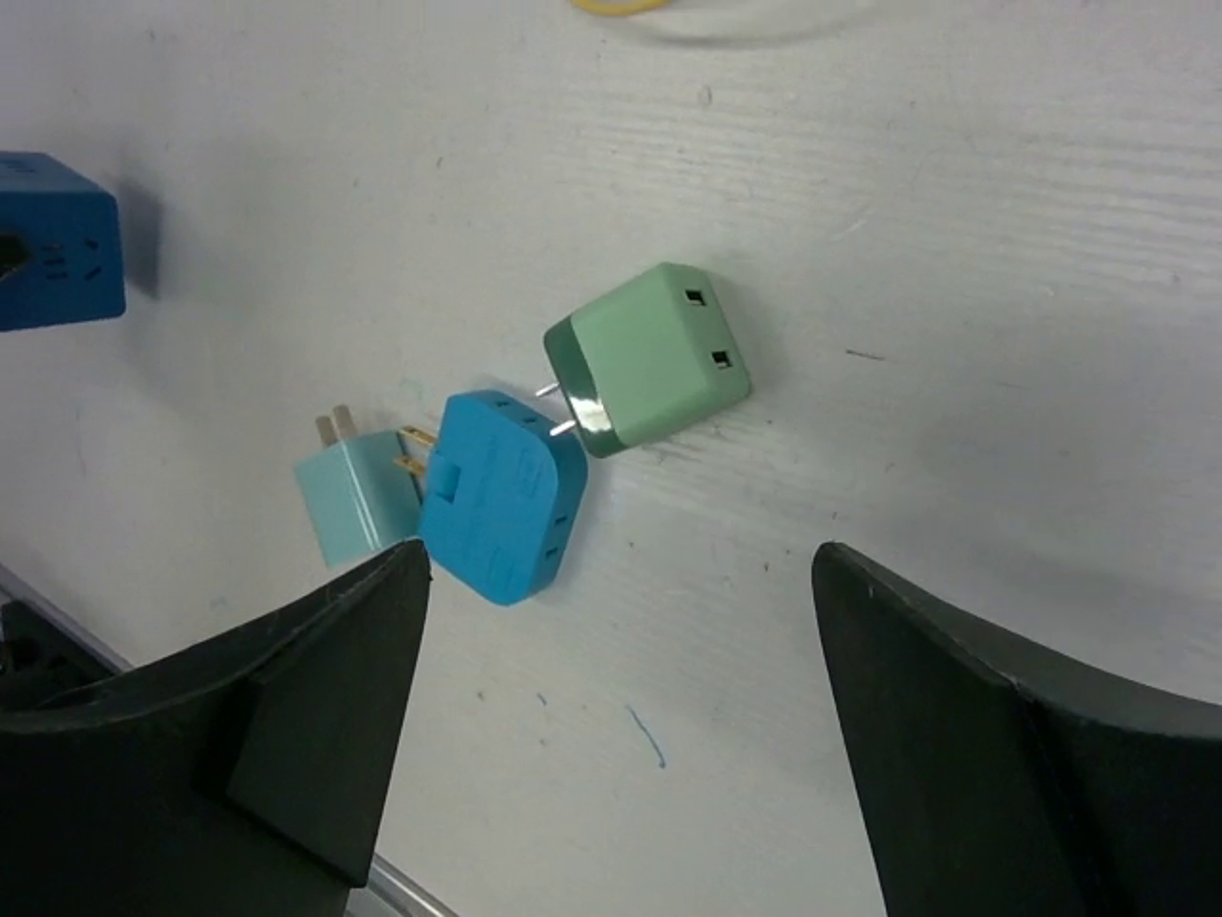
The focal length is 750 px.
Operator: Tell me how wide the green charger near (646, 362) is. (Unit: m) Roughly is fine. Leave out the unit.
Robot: 0.05
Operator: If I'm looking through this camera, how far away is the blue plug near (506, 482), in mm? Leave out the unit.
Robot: 242
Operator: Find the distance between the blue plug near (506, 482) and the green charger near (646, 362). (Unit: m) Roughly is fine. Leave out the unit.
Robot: 0.07
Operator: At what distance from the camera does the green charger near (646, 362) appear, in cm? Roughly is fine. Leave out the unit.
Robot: 20
